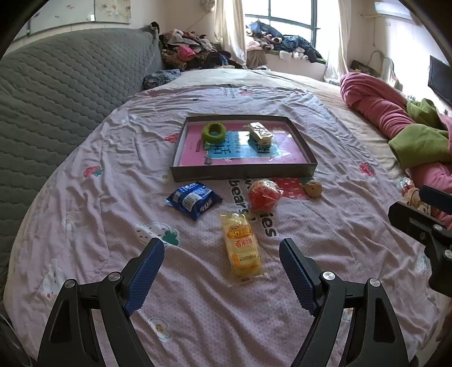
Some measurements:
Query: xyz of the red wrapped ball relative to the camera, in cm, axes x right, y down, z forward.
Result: (5.9, 0.3, 24.9)
